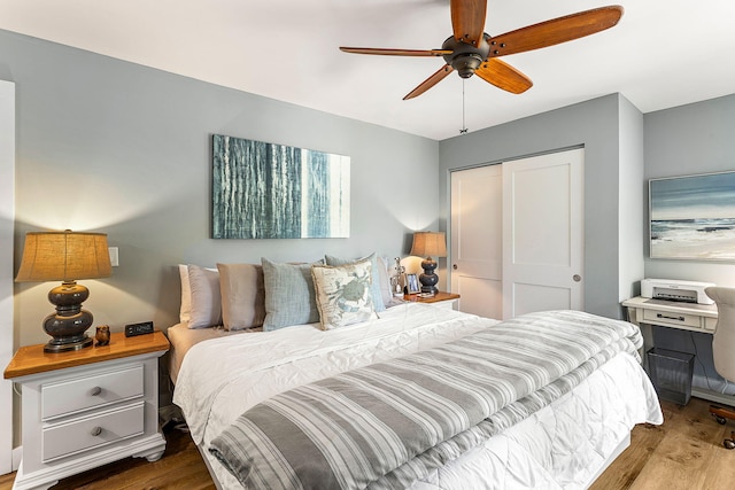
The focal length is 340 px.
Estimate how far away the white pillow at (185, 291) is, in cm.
226.6
